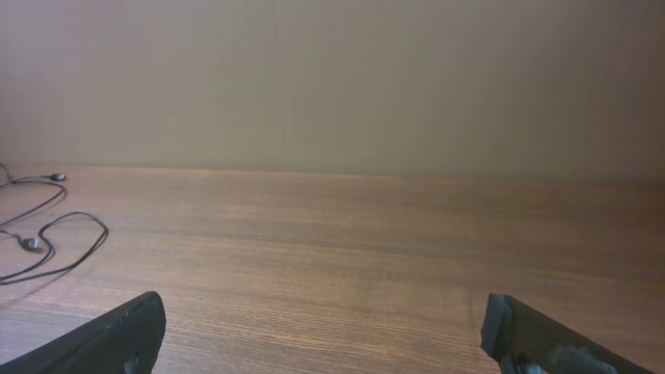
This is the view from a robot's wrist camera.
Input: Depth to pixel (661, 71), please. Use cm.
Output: Estimated at 49 cm.
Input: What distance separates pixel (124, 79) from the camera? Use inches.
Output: The depth is 26 in.
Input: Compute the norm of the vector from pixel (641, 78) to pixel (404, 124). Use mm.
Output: approx 351 mm
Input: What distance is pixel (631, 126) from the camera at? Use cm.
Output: 53 cm.
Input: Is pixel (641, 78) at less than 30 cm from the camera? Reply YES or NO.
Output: NO.
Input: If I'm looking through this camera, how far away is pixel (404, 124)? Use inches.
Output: About 23 in from the camera.
